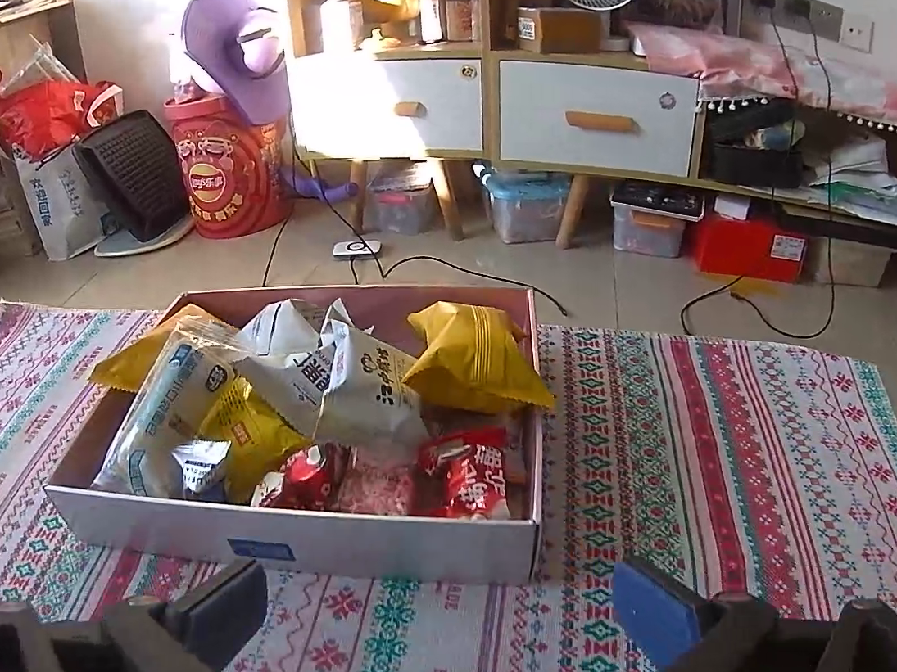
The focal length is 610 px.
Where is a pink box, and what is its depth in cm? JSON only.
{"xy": [351, 546], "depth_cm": 26.2}
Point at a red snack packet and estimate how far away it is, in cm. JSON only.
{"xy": [468, 457], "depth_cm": 28.6}
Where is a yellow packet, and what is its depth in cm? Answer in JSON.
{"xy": [473, 365], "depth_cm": 28.8}
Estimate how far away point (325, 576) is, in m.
0.280
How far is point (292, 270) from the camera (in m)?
1.176
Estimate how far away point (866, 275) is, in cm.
107.1
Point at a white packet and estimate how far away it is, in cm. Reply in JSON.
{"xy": [191, 372], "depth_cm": 30.6}
